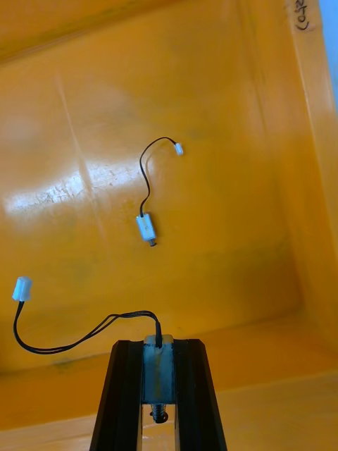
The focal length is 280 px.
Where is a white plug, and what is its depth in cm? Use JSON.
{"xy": [21, 289], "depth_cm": 25.2}
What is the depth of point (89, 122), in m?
0.226
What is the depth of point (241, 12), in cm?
20.4
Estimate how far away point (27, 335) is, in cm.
26.0
